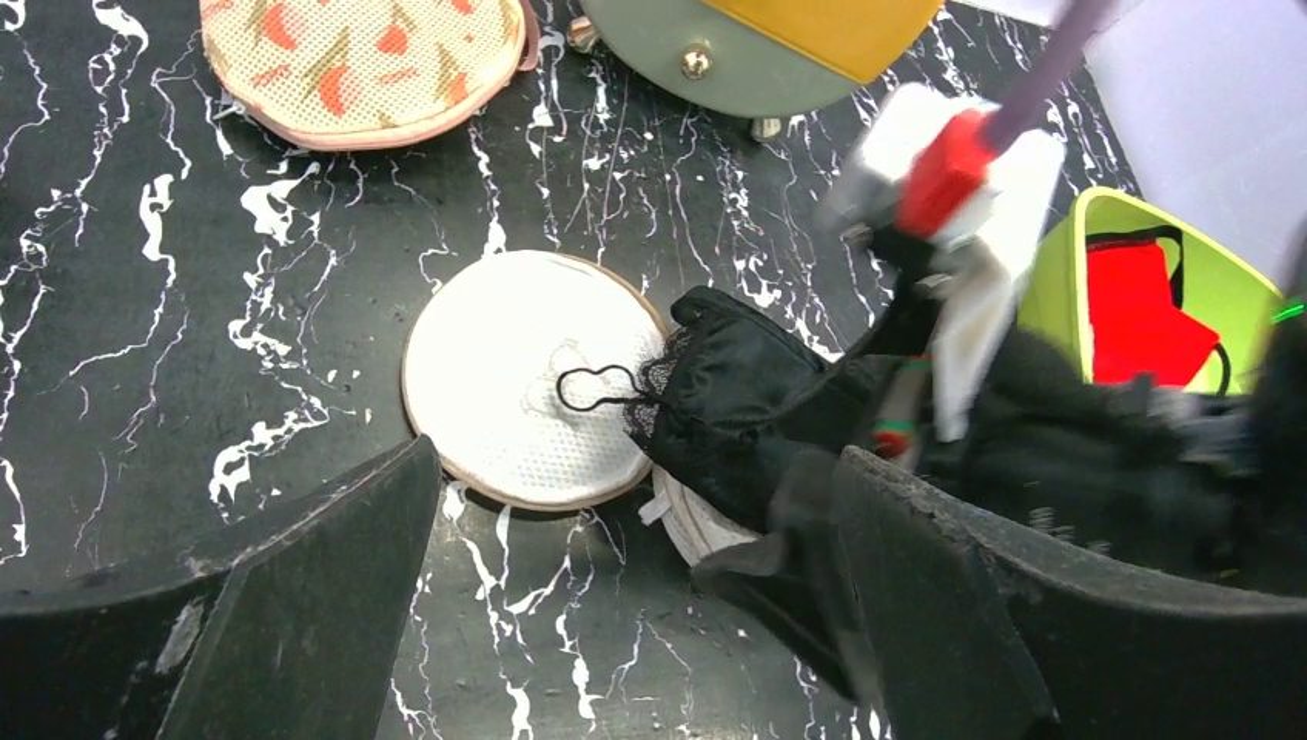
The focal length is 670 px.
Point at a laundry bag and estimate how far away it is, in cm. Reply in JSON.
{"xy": [356, 73], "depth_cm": 36.4}
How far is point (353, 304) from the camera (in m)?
0.37
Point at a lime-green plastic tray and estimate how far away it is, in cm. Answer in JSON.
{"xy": [1232, 296], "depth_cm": 59.6}
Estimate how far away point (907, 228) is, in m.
0.14
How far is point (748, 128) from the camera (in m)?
0.53
